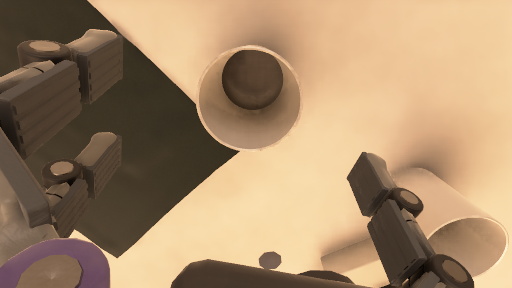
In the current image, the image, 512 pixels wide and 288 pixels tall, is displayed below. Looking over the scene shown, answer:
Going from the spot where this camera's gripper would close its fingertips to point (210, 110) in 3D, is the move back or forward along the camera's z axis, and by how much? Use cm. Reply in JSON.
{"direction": "forward", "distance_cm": 5.5}

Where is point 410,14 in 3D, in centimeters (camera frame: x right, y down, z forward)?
(13.3, -11.2, 24.5)

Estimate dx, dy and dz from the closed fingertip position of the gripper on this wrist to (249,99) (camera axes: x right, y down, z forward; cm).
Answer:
(0.0, -3.8, 11.3)

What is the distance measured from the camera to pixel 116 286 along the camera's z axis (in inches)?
14.78

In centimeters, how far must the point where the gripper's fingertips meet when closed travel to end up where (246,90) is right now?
11.9

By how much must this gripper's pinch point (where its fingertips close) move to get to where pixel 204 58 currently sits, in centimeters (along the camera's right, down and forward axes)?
(-4.1, -7.5, 10.7)

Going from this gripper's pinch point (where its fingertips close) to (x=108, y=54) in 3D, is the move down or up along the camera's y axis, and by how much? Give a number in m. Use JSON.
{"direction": "up", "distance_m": 0.032}

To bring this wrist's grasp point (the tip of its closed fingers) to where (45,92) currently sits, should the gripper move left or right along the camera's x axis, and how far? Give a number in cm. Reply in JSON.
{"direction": "left", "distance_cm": 5.4}

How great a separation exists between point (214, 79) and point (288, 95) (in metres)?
0.06

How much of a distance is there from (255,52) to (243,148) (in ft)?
0.33

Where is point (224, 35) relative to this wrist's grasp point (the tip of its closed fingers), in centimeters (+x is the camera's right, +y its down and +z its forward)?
(-2.2, -9.3, 10.0)

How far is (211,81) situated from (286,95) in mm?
63

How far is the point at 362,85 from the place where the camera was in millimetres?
269

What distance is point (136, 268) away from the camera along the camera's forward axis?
363mm

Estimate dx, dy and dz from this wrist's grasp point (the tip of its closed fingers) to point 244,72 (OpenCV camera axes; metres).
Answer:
(-0.004, -0.061, 0.103)

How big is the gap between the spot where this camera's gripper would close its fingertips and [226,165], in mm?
154

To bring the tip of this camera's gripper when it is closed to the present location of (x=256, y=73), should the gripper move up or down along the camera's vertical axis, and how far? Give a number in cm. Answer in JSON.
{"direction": "up", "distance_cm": 6.0}

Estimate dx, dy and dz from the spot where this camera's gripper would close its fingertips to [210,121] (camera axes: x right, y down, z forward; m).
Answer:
(-0.026, -0.012, 0.047)

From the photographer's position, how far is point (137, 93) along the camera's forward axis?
27.3 centimetres

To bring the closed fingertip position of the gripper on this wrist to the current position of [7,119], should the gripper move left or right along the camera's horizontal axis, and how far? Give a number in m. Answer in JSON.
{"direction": "left", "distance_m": 0.058}
